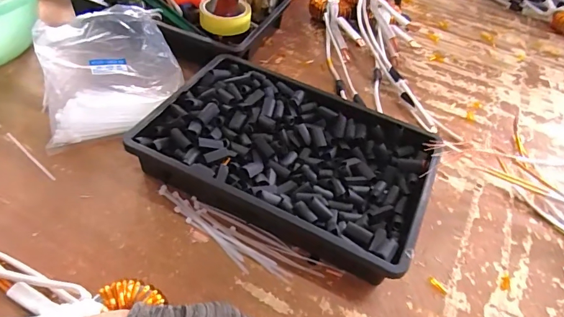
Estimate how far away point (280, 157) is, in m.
0.52
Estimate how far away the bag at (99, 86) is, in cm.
62.8
